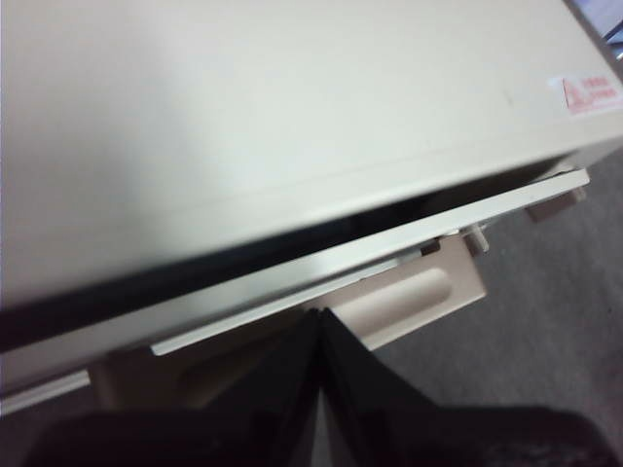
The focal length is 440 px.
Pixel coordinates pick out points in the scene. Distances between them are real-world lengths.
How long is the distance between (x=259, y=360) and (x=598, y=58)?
0.22 metres

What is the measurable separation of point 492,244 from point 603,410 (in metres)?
0.17

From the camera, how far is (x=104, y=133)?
0.12m

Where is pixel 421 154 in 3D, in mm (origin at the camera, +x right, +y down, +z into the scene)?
(35, -28, 153)

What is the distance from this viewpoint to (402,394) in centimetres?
8.3

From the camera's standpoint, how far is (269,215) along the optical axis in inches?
4.93

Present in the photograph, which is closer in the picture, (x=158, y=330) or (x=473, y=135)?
(x=158, y=330)

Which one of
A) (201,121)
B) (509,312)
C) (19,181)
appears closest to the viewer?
(19,181)

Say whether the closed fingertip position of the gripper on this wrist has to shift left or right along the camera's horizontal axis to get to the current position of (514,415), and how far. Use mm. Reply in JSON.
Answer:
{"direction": "right", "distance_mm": 24}

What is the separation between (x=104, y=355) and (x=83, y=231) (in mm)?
36

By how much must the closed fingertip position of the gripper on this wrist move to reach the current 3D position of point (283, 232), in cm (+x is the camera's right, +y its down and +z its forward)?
(-1.1, -3.0, 0.4)

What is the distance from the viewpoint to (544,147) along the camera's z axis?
0.18 metres

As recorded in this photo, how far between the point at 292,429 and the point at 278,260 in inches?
2.75

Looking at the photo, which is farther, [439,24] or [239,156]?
[439,24]

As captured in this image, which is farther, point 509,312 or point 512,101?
point 509,312

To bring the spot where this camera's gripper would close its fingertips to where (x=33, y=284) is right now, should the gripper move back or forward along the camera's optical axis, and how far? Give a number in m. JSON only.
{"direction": "back", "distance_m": 0.025}

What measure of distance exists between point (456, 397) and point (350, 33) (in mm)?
293

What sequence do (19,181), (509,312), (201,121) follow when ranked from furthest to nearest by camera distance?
(509,312) → (201,121) → (19,181)

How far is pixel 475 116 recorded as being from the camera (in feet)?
0.56

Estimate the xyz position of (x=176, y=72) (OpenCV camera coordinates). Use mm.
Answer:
(-42, -47, 130)

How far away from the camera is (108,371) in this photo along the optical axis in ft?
0.50

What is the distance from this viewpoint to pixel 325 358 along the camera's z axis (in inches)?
4.20

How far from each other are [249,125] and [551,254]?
41.2 cm

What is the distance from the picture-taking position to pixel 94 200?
0.360ft

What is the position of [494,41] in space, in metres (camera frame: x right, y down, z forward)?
(0.075, -0.083, 0.191)

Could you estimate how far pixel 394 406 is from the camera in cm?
7.8

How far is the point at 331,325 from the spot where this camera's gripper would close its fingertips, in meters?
0.009
